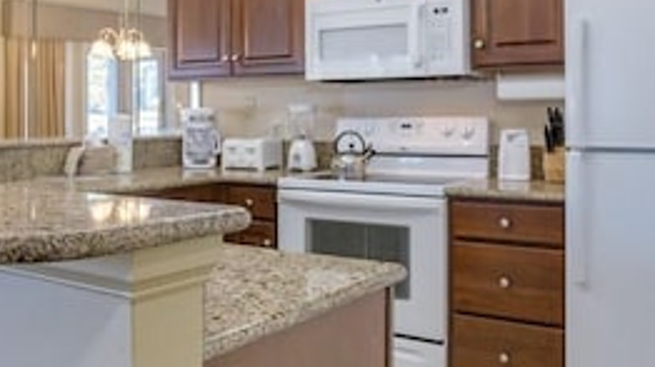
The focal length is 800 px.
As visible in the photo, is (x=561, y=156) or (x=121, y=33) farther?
(x=121, y=33)

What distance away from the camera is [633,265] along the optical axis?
8.74 feet

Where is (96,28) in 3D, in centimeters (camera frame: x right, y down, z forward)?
(-153, -103, 510)

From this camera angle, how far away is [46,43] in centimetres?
507

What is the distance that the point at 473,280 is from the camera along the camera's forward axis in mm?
3150

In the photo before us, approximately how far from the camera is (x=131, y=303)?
0.85m

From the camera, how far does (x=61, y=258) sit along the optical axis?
2.43ft

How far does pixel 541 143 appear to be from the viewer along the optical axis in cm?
362

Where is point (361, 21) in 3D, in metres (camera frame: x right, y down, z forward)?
(0.14, -0.73, 3.62)

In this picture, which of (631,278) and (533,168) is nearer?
(631,278)

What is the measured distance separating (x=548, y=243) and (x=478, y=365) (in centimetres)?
54

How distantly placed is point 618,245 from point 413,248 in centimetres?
78

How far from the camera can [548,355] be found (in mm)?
3055

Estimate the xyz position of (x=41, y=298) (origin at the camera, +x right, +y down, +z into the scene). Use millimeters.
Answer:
(-343, 139, 928)

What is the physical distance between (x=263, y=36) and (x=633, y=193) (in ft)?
6.35

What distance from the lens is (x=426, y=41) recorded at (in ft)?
11.4

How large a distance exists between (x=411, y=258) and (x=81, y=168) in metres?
1.48

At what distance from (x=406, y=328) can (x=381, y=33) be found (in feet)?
4.16

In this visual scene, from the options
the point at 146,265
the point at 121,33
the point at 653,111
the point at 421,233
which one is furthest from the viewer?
the point at 121,33

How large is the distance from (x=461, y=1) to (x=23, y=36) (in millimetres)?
3056

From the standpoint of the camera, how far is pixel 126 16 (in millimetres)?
5099

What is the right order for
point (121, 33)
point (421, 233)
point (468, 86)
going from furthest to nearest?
1. point (121, 33)
2. point (468, 86)
3. point (421, 233)

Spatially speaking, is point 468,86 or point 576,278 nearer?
point 576,278
